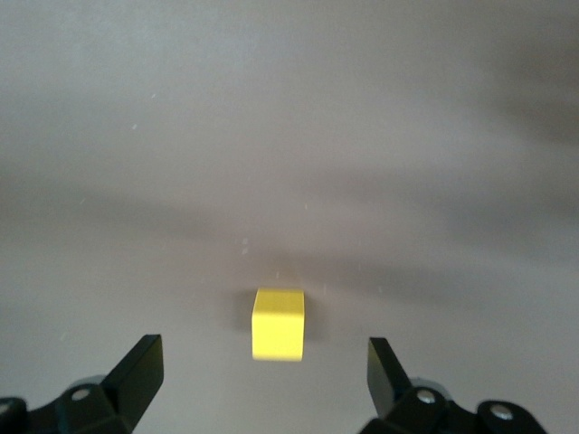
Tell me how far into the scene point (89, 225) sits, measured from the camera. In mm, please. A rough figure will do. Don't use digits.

Three hundred fifty-six millimetres.

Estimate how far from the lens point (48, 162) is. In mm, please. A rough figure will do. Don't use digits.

Three hundred thirty-six millimetres.

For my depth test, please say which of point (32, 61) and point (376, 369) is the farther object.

Point (32, 61).

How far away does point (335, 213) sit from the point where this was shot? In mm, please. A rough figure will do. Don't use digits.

Three hundred forty-seven millimetres.

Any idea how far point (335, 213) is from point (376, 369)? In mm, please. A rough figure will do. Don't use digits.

Two hundred twenty-five millimetres.

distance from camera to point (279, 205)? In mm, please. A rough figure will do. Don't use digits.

Three hundred forty-five millimetres.

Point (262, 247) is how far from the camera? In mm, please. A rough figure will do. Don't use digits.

Three hundred sixty millimetres.

